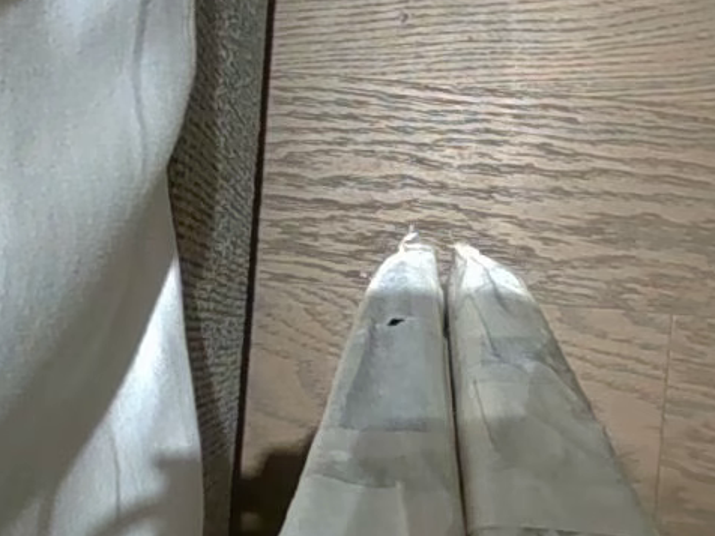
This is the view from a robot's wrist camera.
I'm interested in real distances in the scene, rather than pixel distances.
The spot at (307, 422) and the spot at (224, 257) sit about 23.6 cm from each other.
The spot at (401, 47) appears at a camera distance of 62.7 cm.
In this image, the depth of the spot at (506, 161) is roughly 62.2 cm.
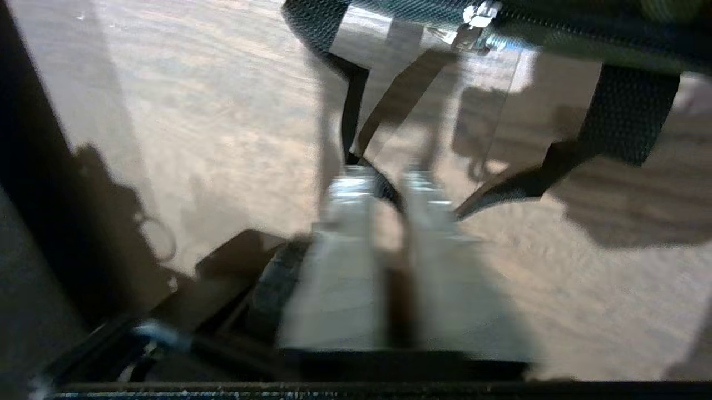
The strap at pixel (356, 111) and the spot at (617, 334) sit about 33.8 cm from each other.
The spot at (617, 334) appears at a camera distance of 35.2 cm.
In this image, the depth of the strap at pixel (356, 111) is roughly 33.9 cm.
